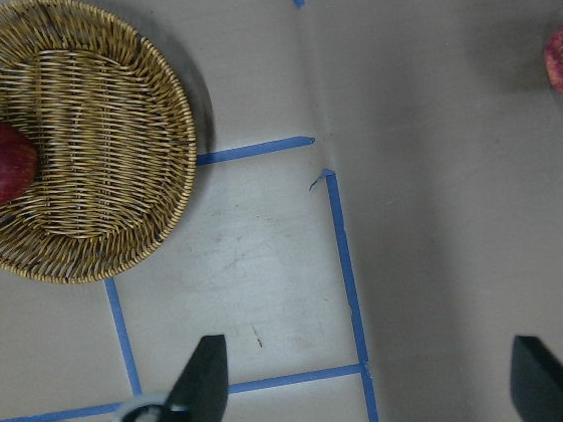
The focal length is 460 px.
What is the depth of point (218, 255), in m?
0.460
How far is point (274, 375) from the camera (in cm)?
47.6
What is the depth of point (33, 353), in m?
0.477
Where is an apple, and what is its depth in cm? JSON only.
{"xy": [15, 151], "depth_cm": 39.9}
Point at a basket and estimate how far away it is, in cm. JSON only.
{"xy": [87, 87], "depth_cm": 43.4}
